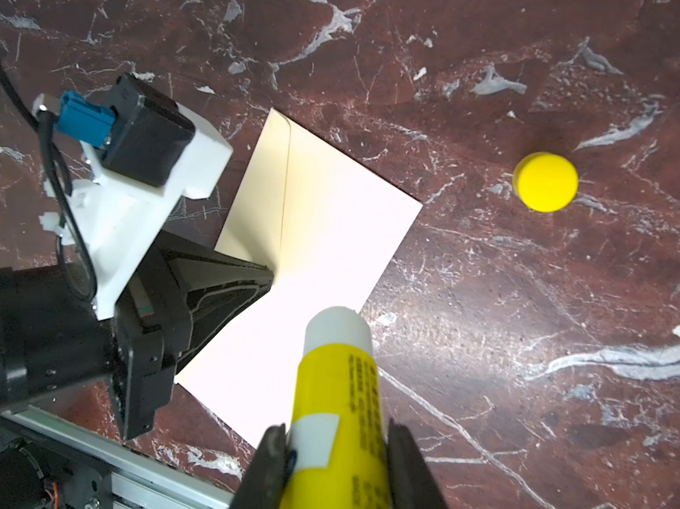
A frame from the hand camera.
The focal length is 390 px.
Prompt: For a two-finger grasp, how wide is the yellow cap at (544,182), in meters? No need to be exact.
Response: 0.03 meters

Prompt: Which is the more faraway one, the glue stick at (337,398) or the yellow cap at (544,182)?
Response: the yellow cap

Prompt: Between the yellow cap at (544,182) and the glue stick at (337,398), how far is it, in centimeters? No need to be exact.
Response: 14 centimeters

